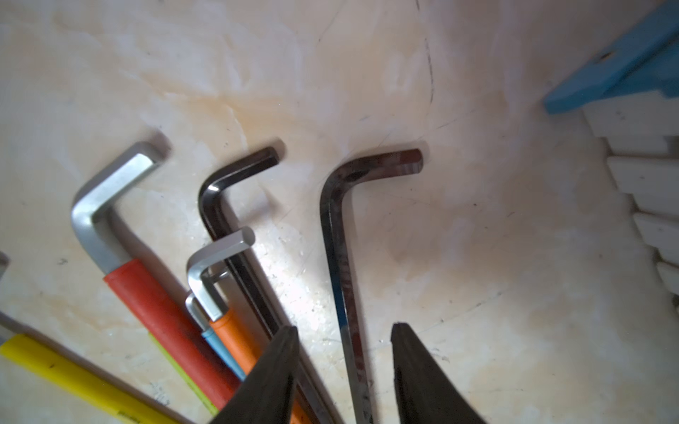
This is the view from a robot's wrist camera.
What distance separates the biggest black hex key near <333, 221> from the camera? Roughly is fine. Say it as you would aloud.
Answer: eleven centimetres
how far away is pixel <86, 347> from the camera in this shot
Roughly is fine. Say it as you would aloud.
Answer: twelve centimetres
In this picture, how far from the camera is pixel <187, 282>? Roughly is fine. Say it as you would aloud.
Answer: twelve centimetres
